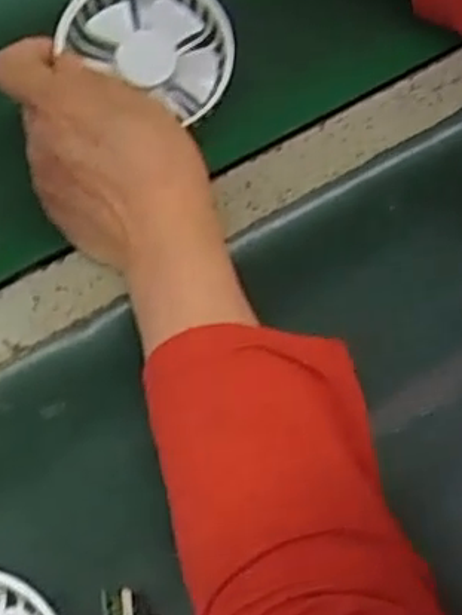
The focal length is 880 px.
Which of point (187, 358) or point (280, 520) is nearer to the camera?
point (280, 520)

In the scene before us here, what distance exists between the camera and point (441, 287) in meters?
0.435

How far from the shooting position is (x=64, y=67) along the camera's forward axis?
0.437m

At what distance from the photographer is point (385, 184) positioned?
44.0 cm

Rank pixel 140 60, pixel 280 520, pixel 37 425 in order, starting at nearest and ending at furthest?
1. pixel 280 520
2. pixel 37 425
3. pixel 140 60

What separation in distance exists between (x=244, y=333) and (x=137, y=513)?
9.9 cm

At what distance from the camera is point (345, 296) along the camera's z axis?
432 mm

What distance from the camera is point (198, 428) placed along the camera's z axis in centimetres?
36.1

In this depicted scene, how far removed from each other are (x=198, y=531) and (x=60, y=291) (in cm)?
15.6

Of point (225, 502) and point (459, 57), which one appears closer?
point (225, 502)

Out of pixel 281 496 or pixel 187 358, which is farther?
pixel 187 358

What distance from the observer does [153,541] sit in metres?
0.407

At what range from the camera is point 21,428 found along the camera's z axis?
42.1cm

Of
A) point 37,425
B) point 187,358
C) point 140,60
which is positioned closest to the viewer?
point 187,358

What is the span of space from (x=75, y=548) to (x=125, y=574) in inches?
1.00

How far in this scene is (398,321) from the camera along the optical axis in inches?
16.98

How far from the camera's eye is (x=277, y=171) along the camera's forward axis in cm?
46.3

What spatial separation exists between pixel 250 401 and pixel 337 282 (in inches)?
3.85

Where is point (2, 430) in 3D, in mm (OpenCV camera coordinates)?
(-103, 55, 419)

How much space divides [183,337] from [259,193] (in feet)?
0.377

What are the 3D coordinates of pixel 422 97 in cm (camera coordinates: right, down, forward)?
(10.6, -11.7, 47.5)

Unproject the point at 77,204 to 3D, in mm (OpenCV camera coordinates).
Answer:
(-72, -49, 424)
